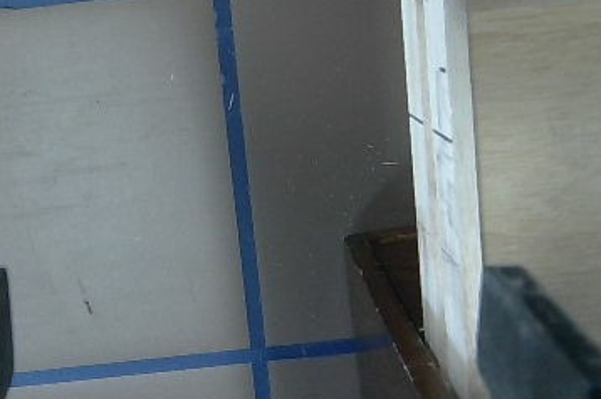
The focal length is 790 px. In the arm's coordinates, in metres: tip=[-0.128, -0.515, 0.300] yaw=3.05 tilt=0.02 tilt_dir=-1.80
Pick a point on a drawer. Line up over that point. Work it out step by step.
Drawer: pixel (444, 188)
Going straight down, the gripper lands at: (218, 57)
Gap right in the image ≈ 0.085 m
Gap up in the image ≈ -0.031 m
Image right, in the arm's axes = (cos(yaw), sin(yaw)) = (cos(3.05), sin(3.05)) = (-0.996, 0.091)
Image up, in the arm's axes = (-sin(yaw), cos(yaw)) = (-0.091, -0.996)
Move = gap right × image right + gap up × image up = 0.085 × (-0.996, 0.091) + (-0.031) × (-0.091, -0.996) = (-0.082, 0.039) m
Target = tip + move = (-0.128, -0.515) + (-0.082, 0.039) = (-0.210, -0.476) m
Length of the move = √((-0.082)² + 0.039²) = 0.091 m
Lined up to begin with (within 0.02 m)? 0.091 ≥ 0.02, so no
